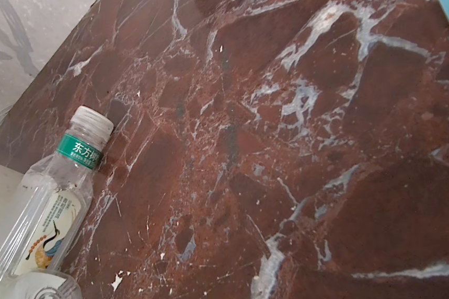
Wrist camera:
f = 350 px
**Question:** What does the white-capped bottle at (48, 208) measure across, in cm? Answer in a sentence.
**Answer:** The white-capped bottle at (48, 208) measures 6.4 cm across.

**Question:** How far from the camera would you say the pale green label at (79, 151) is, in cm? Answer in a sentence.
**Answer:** The distance between the lens and the pale green label at (79, 151) is 33.2 cm.

